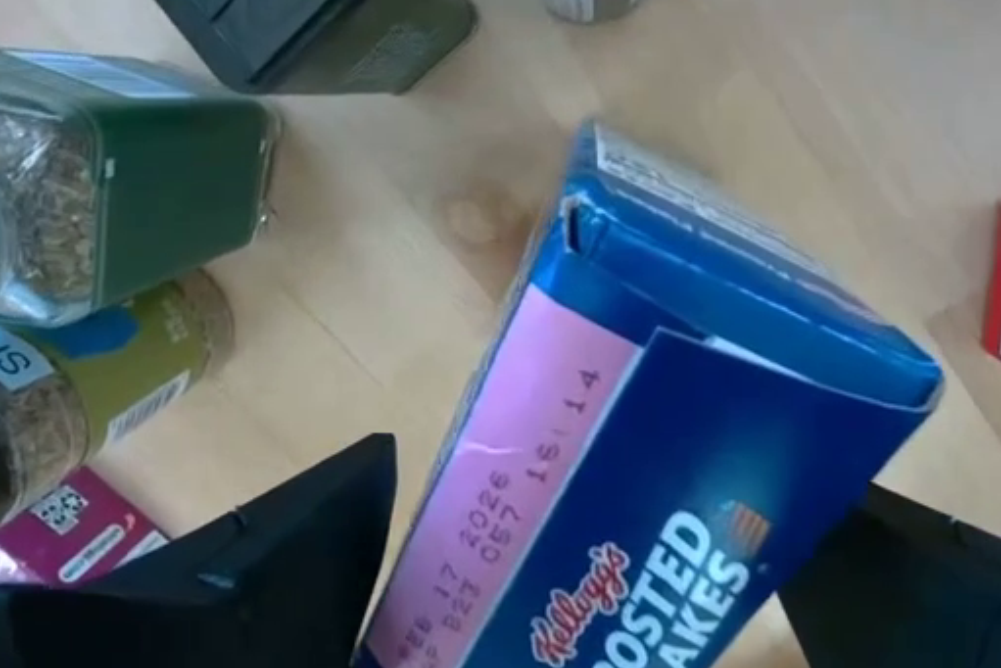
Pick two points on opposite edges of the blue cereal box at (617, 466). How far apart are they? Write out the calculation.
Real span ~ 3.8 cm
Opposite edges: (465, 400), (812, 551)
Span in pixels = sqrt((812 - 465)**2 + (551 - 400)**2) = 378 px
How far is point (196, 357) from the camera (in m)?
0.186
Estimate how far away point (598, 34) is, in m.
0.161
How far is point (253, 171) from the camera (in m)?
0.170
